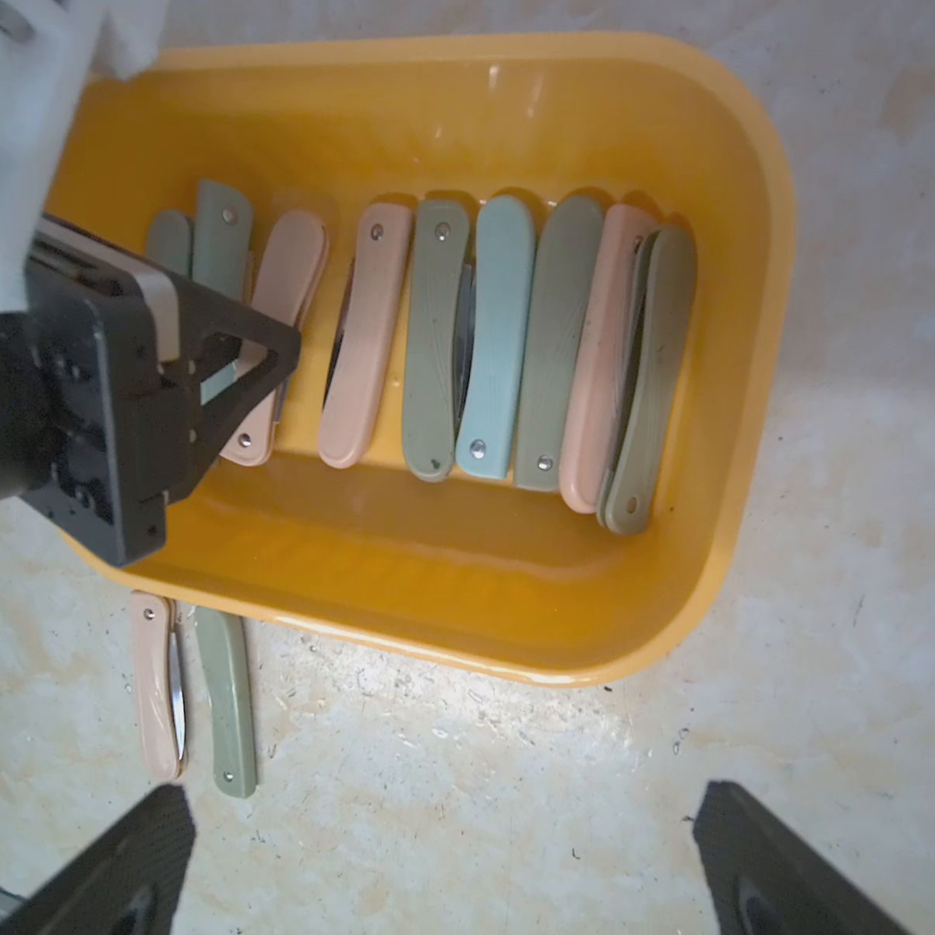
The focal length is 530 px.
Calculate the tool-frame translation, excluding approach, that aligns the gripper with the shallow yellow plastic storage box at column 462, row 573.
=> Move 0.4 centimetres right and 3.9 centimetres down.
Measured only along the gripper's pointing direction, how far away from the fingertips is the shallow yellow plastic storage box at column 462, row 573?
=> About 11.6 centimetres, forward only.
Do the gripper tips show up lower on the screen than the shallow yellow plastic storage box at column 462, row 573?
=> Yes.
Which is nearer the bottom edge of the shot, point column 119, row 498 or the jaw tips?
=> The jaw tips are nearer the bottom of the shot than point column 119, row 498.
